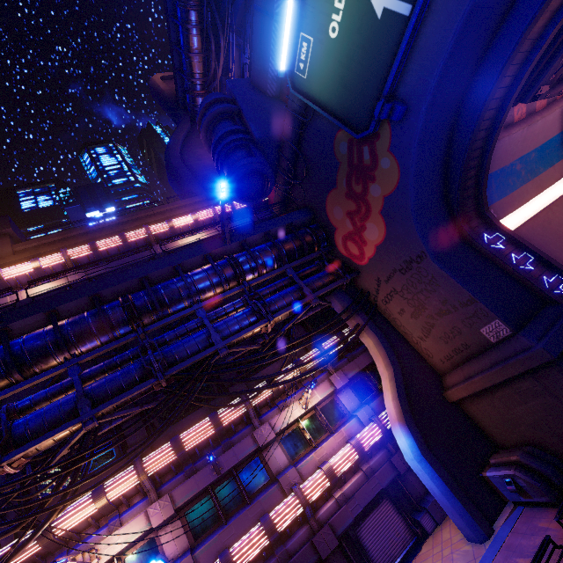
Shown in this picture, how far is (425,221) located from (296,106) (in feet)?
27.5

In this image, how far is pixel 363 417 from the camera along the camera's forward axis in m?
14.8

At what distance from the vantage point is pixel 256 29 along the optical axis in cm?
1680

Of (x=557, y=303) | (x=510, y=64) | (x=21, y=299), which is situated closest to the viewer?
(x=510, y=64)

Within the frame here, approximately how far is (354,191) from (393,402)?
388 inches

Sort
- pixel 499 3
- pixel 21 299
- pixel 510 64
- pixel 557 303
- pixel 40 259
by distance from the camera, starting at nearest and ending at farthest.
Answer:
pixel 499 3
pixel 510 64
pixel 557 303
pixel 21 299
pixel 40 259

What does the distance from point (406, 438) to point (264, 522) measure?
6677 mm

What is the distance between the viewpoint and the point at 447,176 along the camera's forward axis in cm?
1228

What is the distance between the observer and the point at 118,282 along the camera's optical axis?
12.0 meters

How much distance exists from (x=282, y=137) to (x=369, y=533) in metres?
19.7

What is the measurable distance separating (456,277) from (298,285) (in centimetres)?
702

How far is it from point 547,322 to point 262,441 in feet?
41.1

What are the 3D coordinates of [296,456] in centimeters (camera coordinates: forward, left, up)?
(1400, -72, -868)

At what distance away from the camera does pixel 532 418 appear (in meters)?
10.2

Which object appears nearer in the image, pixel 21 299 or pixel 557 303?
pixel 557 303

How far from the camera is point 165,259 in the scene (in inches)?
514

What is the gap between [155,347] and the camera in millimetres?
12367

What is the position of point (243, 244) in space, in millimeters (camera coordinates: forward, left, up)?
(14523, 1974, 1884)

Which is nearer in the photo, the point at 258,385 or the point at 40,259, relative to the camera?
the point at 258,385

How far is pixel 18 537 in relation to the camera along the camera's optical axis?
34.5ft

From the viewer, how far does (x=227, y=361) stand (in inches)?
481

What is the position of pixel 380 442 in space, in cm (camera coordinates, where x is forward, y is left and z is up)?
(1412, -496, -805)

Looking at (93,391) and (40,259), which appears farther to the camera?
(40,259)
